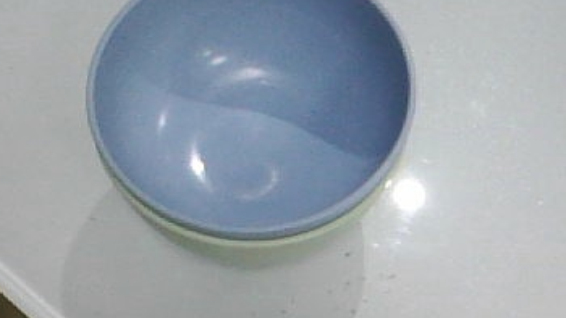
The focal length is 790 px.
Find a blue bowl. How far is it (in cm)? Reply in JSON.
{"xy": [249, 97], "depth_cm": 38.7}
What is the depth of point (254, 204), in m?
0.368
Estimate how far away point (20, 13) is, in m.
0.438
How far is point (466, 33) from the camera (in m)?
0.436
